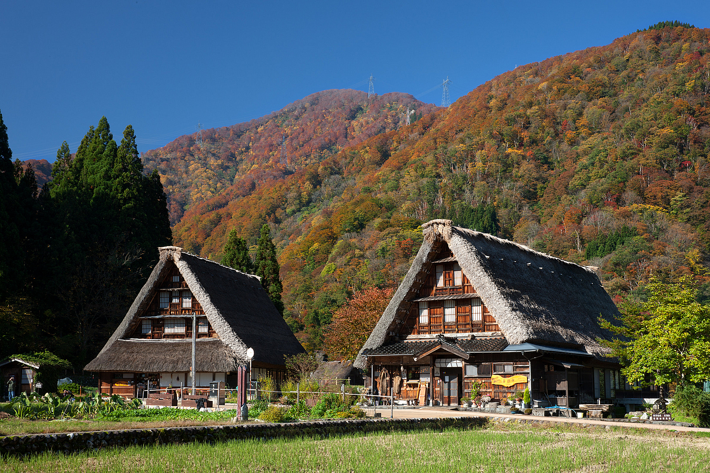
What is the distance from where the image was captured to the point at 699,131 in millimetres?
71750

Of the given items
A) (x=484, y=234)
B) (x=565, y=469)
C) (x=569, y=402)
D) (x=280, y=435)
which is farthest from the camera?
(x=484, y=234)

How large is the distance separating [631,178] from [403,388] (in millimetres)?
51546

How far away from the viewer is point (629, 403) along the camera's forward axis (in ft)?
99.7

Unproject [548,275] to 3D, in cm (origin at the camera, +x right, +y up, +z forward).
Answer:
(996, -200, 3216)

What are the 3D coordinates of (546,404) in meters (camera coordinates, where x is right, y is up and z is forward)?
(7.81, -6.85, 25.58)

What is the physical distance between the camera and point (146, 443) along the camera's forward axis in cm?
1268

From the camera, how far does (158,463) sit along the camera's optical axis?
416 inches

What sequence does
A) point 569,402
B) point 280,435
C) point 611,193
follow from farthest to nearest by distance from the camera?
point 611,193
point 569,402
point 280,435

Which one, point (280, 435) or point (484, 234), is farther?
point (484, 234)

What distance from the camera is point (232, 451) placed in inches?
480

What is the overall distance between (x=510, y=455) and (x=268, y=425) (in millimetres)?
5592

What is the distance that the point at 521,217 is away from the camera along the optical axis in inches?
2931

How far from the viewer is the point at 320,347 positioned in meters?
55.6

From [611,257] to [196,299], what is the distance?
41675 mm

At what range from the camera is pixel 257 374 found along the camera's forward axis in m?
32.3

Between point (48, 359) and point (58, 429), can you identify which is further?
point (48, 359)

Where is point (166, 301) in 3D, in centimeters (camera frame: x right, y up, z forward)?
(-996, -343, 3306)

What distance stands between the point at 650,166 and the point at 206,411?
63.6 metres

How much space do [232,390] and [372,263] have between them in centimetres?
3786

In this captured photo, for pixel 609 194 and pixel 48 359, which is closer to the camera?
pixel 48 359

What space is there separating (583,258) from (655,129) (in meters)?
23.4

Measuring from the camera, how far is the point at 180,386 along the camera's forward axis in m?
30.7
